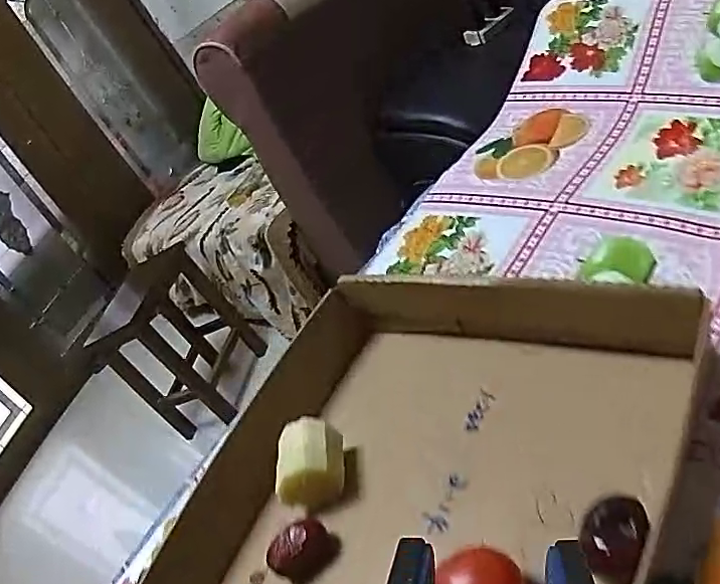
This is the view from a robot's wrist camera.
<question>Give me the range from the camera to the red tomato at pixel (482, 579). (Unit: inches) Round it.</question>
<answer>Close to 7 inches.</answer>
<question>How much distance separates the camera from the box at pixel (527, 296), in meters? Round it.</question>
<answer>Somewhere near 0.27 meters.</answer>
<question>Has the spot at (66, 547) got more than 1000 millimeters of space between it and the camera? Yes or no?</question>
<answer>Yes</answer>
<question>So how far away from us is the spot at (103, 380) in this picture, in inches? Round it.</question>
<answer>111 inches or so.</answer>
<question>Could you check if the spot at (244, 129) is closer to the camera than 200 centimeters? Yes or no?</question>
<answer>Yes</answer>
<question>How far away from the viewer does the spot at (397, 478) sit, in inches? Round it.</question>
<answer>Roughly 11 inches from the viewpoint.</answer>
